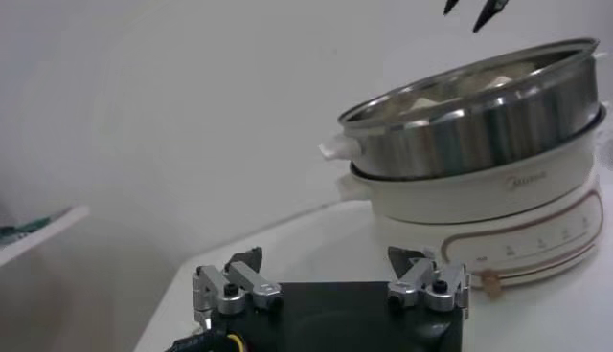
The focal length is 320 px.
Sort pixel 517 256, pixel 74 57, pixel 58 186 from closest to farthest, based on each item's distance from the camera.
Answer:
pixel 517 256 → pixel 74 57 → pixel 58 186

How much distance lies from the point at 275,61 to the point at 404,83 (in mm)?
289

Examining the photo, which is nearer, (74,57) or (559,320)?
(559,320)

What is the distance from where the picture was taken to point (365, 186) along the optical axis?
0.401 m

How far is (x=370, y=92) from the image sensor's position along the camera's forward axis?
0.702 metres

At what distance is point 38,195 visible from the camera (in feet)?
2.286

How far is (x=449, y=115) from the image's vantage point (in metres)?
0.288

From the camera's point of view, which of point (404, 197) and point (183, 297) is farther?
point (183, 297)

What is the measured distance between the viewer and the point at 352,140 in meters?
0.387

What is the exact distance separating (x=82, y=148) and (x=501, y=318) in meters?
0.800

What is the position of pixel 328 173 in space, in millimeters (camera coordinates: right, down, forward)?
(50, -18, 742)

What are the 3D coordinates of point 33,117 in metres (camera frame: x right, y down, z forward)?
(-0.572, -0.134, 0.654)

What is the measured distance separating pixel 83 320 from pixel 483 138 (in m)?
0.962

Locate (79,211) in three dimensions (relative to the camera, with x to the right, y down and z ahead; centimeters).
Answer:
(-44.5, 6.0, 61.2)

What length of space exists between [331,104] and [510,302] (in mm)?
505

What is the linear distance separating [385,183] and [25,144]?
75.9 centimetres

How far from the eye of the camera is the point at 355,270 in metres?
0.474

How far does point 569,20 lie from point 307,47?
0.581 meters

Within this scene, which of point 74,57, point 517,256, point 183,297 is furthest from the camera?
point 74,57

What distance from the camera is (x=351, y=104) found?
0.707 meters

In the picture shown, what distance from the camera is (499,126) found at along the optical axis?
0.280 meters

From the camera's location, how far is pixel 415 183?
32.7 cm

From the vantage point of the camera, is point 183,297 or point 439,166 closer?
point 439,166
